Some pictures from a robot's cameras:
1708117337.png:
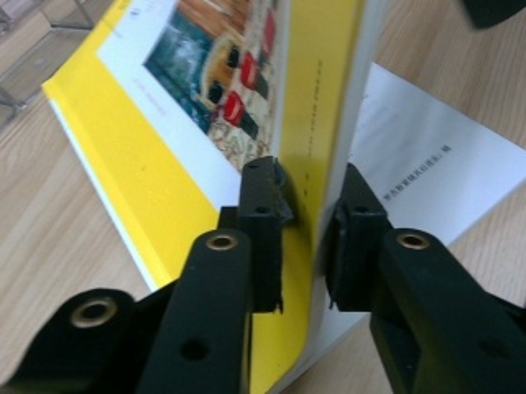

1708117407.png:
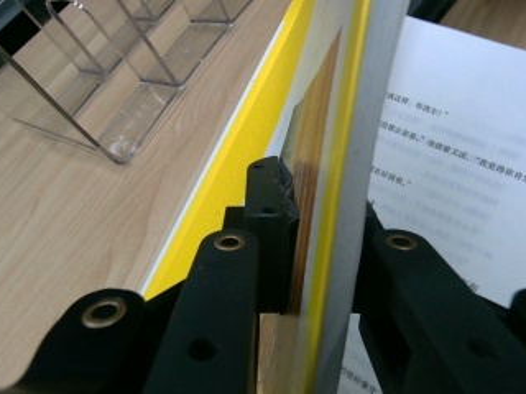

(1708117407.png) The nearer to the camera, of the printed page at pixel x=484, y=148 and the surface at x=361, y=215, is the surface at x=361, y=215.
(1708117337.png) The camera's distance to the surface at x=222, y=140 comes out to 18.0 cm.
